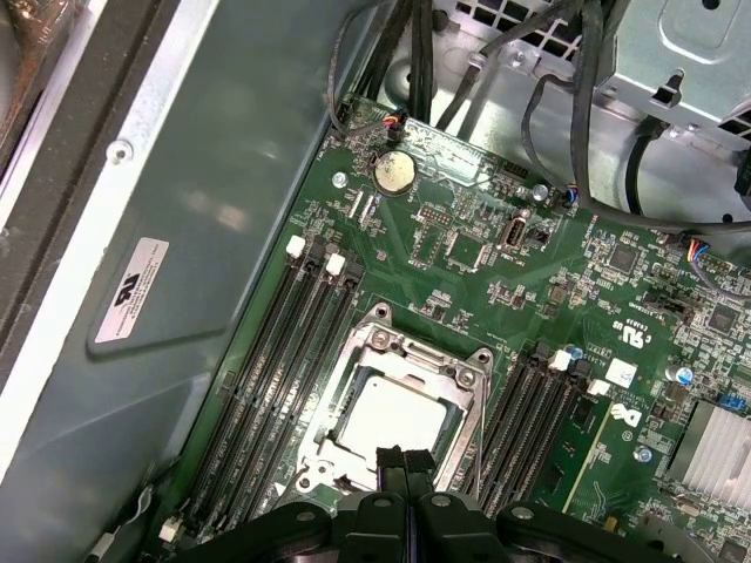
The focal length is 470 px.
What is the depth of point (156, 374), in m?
0.166
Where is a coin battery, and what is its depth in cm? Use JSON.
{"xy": [393, 171], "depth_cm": 22.9}
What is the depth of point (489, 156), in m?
0.234
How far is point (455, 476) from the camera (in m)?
0.231
